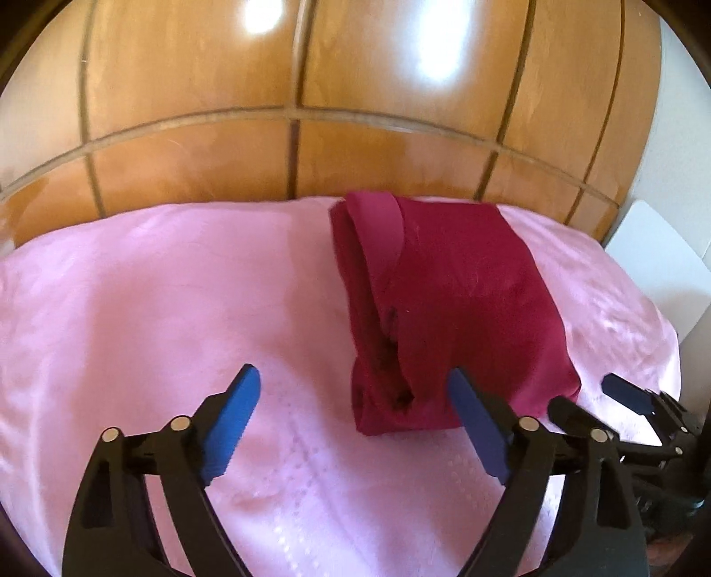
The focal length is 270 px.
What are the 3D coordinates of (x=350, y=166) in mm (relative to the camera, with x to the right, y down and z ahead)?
(-7, -207, 414)

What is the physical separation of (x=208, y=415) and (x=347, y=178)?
42.7cm

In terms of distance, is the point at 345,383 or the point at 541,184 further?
the point at 541,184

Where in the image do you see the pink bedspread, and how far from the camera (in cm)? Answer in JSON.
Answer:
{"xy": [155, 310], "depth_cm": 22.2}

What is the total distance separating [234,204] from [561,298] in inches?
21.04

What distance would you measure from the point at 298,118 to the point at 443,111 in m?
0.230

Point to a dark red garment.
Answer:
[462,310]

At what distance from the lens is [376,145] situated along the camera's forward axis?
0.393 meters

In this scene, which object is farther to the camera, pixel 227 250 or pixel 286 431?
pixel 227 250

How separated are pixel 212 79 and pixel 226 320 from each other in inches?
13.09

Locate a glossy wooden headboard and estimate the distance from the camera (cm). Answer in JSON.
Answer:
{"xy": [289, 147], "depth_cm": 36.6}

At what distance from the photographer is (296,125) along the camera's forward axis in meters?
0.343

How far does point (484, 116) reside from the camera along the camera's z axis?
0.363 m

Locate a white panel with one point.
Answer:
(657, 266)

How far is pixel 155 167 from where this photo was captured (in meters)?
0.319

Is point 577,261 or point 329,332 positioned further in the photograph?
point 577,261

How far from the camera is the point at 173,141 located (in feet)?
0.990

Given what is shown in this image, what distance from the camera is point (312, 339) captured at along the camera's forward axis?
0.239m

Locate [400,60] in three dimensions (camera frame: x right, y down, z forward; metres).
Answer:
(0.065, -0.336, 0.283)

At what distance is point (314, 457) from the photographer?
17.0 centimetres

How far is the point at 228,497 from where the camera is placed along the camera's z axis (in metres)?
0.135
